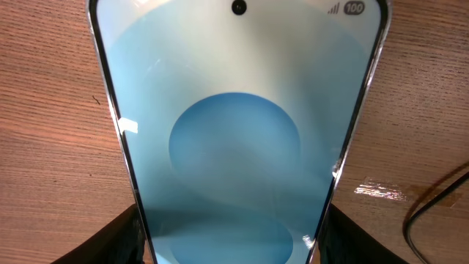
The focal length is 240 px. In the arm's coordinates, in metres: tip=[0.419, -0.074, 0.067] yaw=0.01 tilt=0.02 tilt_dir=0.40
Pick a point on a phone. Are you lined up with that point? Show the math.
Phone: at (238, 75)
Spot straight below the gripper: (232, 216)
Gap right in the image ≈ 0.001 m
Gap up in the image ≈ 0.059 m
Image right, in the arm's axes = (cos(yaw), sin(yaw)) = (cos(0.01), sin(0.01)) = (1.000, 0.010)
Image up, in the arm's axes = (-sin(yaw), cos(yaw)) = (-0.010, 1.000)
Move = gap right × image right + gap up × image up = 0.001 × (1.000, 0.010) + 0.059 × (-0.010, 1.000) = (0.000, 0.059) m
Goal = tip + move = (0.419, -0.074) + (0.000, 0.059) = (0.419, -0.015) m
Length of the move = √(0.000² + 0.059²) = 0.059 m
Lined up (within 0.02 m)? 0.059 ≥ 0.02, so no
